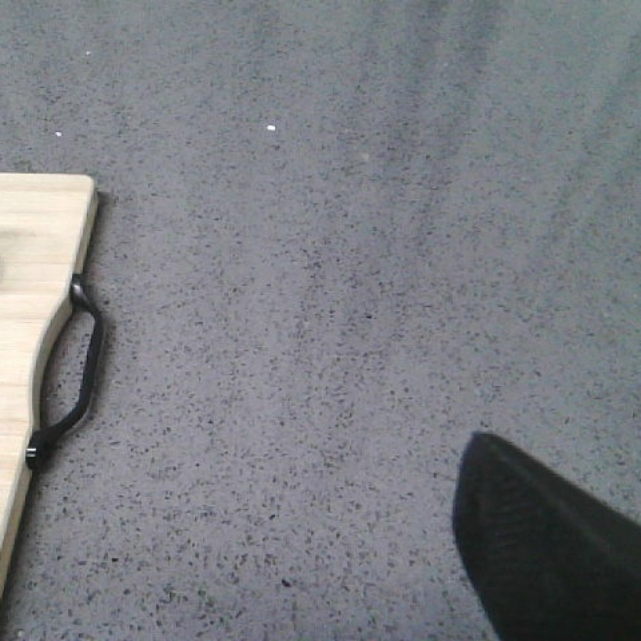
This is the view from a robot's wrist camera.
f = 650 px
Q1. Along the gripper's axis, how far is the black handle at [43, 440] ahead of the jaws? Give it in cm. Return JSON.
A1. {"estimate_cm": 16.2}

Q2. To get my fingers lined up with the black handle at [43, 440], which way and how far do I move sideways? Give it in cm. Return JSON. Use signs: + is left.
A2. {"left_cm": 8.5}

